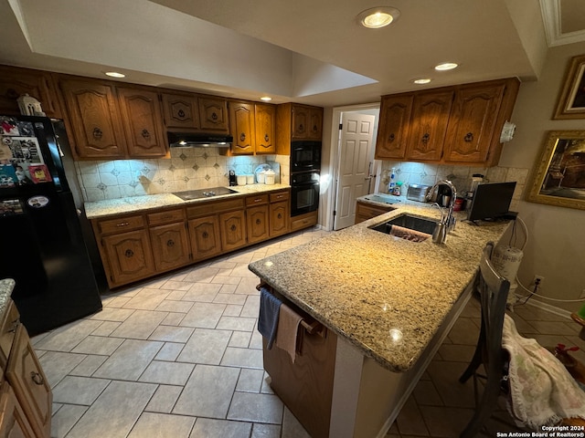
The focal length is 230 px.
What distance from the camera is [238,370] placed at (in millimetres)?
1621

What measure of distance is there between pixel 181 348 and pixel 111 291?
1259 millimetres

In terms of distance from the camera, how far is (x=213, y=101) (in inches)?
109

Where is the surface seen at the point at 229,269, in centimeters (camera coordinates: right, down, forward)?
(-80, 64, 289)

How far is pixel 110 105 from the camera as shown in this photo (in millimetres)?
2170

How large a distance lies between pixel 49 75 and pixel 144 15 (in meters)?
0.93

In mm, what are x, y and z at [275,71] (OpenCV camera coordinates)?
(-200, -1745, 2688)

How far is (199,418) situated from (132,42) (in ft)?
8.91

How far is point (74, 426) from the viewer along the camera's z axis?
128cm

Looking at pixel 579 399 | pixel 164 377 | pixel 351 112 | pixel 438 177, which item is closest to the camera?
pixel 579 399

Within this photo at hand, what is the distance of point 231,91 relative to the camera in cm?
260

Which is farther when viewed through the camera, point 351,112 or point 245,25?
point 351,112

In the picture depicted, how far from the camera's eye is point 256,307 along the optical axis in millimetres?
2232

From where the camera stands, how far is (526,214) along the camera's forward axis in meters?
2.26

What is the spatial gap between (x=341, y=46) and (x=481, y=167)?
193cm

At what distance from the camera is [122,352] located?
1735 mm

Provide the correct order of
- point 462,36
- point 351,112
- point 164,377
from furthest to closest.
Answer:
point 351,112, point 164,377, point 462,36

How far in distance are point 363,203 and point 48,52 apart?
3.01 m

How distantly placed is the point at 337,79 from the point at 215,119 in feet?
4.98

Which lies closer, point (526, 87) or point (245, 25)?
point (245, 25)

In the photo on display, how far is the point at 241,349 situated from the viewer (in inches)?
70.4

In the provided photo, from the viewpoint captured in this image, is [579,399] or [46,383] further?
[46,383]

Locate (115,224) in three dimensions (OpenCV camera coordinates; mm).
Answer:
(-1717, 49, 2207)
